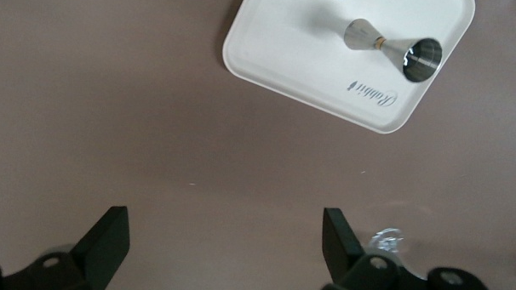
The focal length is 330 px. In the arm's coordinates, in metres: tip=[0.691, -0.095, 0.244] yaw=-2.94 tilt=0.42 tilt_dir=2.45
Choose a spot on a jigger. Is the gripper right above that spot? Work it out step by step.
Jigger: pixel (416, 57)
Going straight down, the gripper lands at: (179, 74)
Error right in the picture ≈ 0.227 m
Error up in the picture ≈ 0.031 m
Picture right, in the arm's axes = (cos(yaw), sin(yaw)) = (cos(-2.94), sin(-2.94)) = (-0.980, -0.200)
Picture up, in the arm's axes = (-sin(yaw), cos(yaw)) = (0.200, -0.980)
Move = error right × picture right + error up × picture up = 0.227 × (-0.980, -0.200) + 0.031 × (0.200, -0.980) = (-0.216, -0.076) m
Goal = tip + move = (0.691, -0.095) + (-0.216, -0.076) = (0.475, -0.171) m
Length of the move = √((-0.216)² + (-0.076)²) = 0.229 m
Lined up (within 0.02 m)? 0.229 ≥ 0.02, so no
